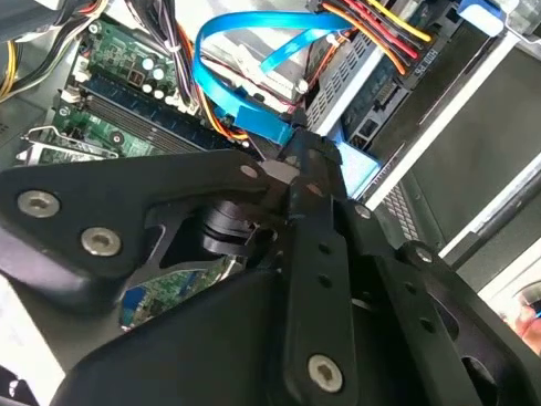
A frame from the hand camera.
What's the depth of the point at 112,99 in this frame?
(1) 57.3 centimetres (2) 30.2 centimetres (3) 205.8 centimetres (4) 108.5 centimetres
(2) 30.2 centimetres
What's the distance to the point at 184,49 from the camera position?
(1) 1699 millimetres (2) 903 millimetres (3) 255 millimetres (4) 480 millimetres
(3) 255 millimetres
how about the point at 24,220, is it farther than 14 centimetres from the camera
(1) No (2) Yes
(1) No
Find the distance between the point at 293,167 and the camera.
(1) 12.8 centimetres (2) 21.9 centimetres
(1) 12.8 centimetres
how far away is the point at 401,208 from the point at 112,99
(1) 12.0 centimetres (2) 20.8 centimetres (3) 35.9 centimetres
(2) 20.8 centimetres
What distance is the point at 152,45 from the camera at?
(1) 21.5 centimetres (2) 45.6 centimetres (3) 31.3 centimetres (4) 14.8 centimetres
(3) 31.3 centimetres
